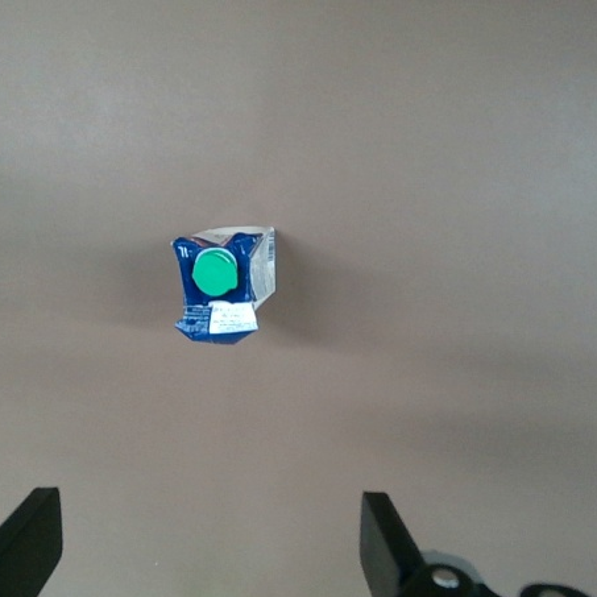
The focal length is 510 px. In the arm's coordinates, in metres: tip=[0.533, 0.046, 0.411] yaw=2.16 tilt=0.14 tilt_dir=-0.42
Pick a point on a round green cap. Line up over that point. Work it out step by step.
Round green cap: at (214, 270)
Where the gripper would land: (280, 301)
Gap right in the picture ≈ -0.037 m
Gap up in the picture ≈ 0.054 m
Picture right, in the arm's axes = (cos(yaw), sin(yaw)) = (cos(2.16), sin(2.16)) = (-0.556, 0.831)
Picture up, in the arm's axes = (-sin(yaw), cos(yaw)) = (-0.831, -0.556)
Move = gap right · picture right + gap up · picture up = -0.037 · (-0.556, 0.831) + 0.054 · (-0.831, -0.556) = (-0.024, -0.061) m
Target = tip + move = (0.533, 0.046) + (-0.024, -0.061) = (0.509, -0.015) m
Length of the move = √((-0.024)² + (-0.061)²) = 0.066 m
Already lined up (within 0.02 m)? 0.066 ≥ 0.02, so no
